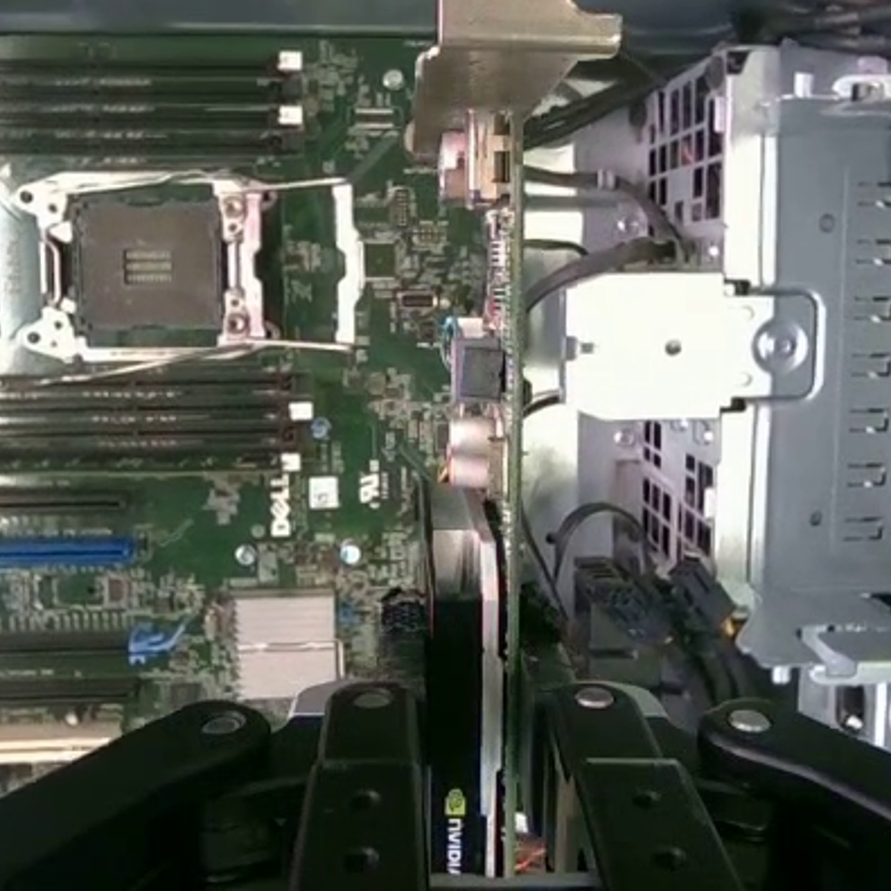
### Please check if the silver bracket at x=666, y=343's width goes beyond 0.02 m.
Yes.

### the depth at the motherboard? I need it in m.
Around 0.360 m.

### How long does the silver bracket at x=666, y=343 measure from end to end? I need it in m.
Around 0.084 m.

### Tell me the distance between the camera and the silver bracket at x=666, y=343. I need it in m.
Around 0.293 m.

